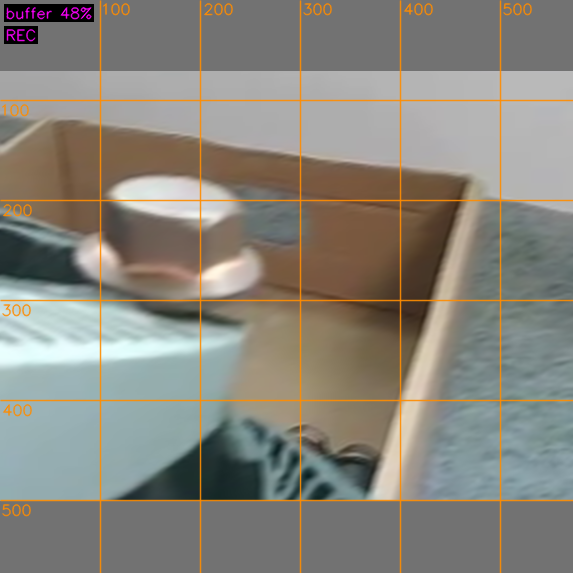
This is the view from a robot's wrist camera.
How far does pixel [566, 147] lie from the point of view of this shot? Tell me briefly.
Roughly 0.423 m.
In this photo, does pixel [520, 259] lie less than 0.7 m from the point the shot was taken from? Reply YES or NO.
YES.
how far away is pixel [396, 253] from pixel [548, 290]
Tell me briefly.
Looks like 0.080 m.
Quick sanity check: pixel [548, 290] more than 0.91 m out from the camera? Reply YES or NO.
NO.
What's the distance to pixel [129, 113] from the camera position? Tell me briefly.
Approximately 0.502 m.
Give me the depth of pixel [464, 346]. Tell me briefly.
0.354 m or so.
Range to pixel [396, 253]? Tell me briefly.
Close to 0.350 m.
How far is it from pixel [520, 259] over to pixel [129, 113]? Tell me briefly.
Looks like 0.231 m.
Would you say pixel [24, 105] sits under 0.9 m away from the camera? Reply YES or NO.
YES.
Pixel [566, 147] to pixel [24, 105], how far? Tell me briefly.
It's about 0.307 m.
